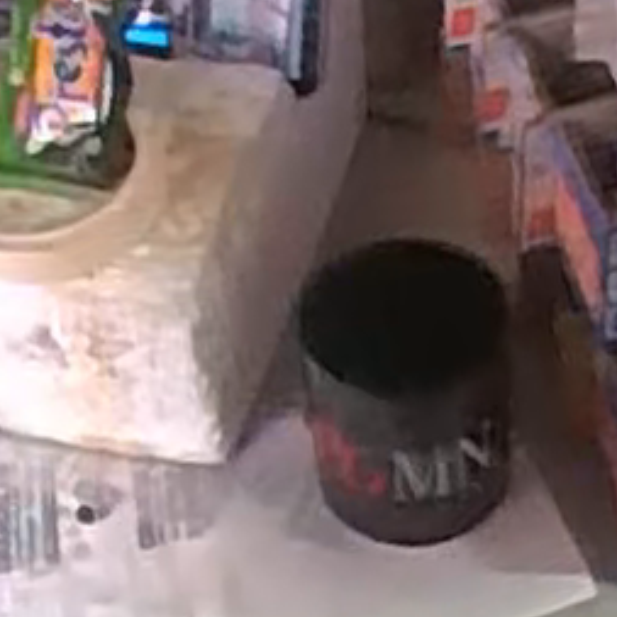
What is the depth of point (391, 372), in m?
0.65
